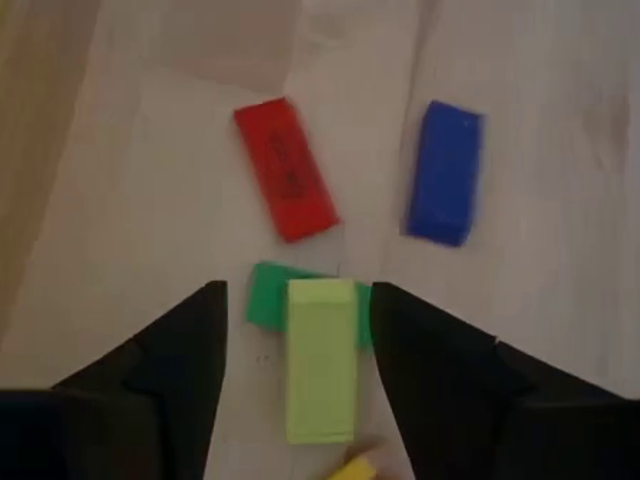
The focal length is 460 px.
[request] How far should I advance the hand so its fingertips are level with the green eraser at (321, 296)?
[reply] 1.2 inches
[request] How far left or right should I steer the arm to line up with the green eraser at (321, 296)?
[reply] right: 0.3 inches
